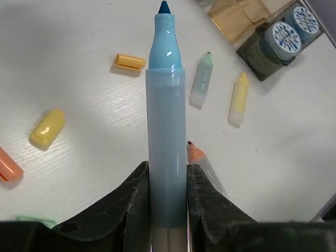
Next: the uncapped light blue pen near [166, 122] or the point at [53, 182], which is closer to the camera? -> The uncapped light blue pen near [166, 122]
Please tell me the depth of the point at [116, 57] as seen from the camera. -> 44.2 cm
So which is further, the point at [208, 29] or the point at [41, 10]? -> The point at [208, 29]
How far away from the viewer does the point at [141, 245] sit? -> 7.2 cm
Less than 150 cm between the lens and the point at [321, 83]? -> Yes
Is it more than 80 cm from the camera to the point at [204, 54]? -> No
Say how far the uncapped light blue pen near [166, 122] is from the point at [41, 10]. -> 39.3 cm
